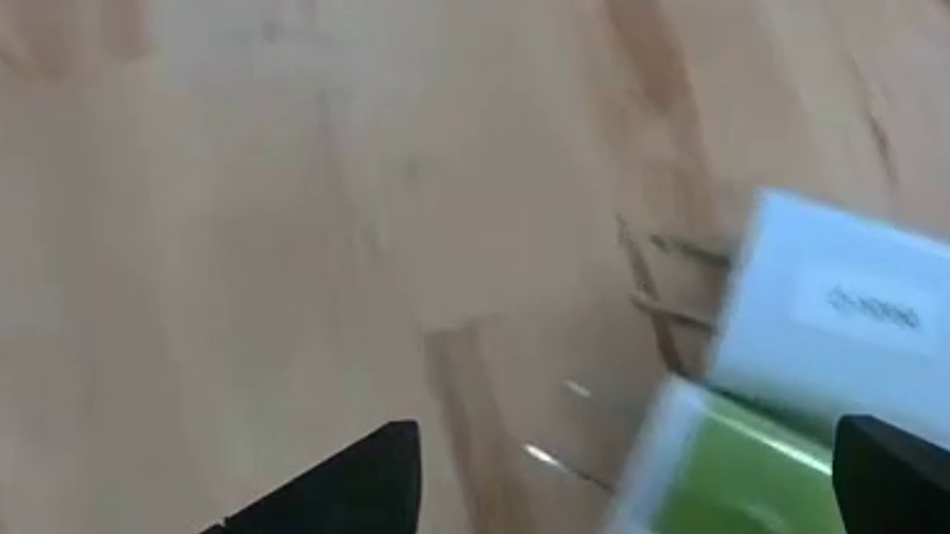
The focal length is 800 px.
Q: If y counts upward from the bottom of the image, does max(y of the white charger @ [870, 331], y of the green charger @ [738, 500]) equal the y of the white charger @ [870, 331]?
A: yes
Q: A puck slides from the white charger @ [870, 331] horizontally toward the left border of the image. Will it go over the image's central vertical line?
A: yes
